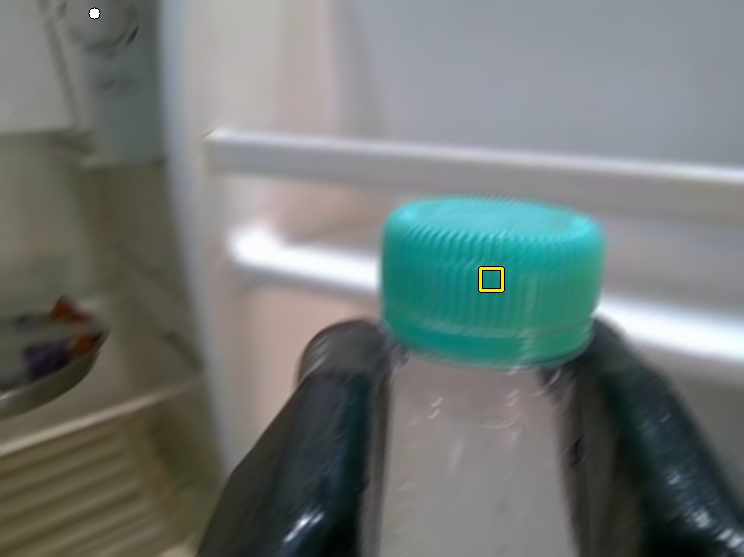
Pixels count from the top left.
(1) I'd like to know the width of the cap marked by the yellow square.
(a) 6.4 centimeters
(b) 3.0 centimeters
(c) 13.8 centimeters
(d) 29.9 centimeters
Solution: (b)
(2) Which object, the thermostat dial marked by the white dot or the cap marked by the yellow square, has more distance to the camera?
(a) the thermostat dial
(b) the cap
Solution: (a)
